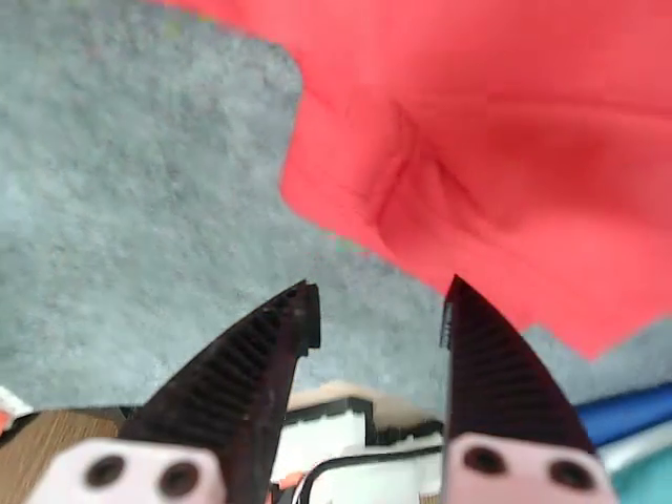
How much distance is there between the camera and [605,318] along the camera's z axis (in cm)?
17.1

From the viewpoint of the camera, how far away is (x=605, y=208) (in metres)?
0.14

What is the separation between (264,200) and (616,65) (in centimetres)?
9.5

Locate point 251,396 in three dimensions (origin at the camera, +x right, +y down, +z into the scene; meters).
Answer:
(-0.015, 0.029, 0.092)

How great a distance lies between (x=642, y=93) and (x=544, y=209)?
0.125 ft

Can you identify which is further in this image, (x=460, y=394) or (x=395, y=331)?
(x=395, y=331)

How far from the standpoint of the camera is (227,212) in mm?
146

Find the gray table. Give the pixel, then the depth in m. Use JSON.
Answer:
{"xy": [126, 159], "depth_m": 0.132}

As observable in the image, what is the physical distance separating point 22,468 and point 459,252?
1.060 ft

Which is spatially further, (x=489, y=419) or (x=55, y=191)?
(x=55, y=191)

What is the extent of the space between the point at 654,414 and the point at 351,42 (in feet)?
0.68

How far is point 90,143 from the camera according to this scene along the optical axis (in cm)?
12.9

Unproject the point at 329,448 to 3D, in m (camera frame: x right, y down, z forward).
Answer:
(-0.001, 0.107, 0.251)

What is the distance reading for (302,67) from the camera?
11.1 cm

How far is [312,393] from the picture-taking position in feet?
0.78

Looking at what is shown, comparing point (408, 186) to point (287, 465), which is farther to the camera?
point (287, 465)

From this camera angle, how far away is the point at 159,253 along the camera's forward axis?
6.34 inches

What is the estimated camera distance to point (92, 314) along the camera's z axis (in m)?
0.19
